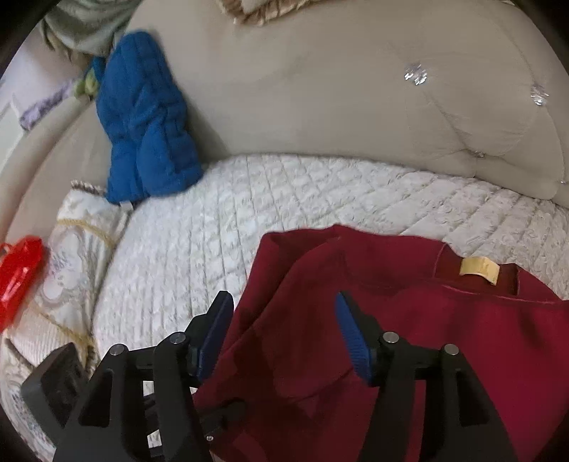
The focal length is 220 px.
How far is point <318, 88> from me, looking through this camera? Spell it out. Twenty-four centimetres.
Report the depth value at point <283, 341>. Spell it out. Sixteen centimetres.
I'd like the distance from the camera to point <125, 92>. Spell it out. Thirty-one centimetres.
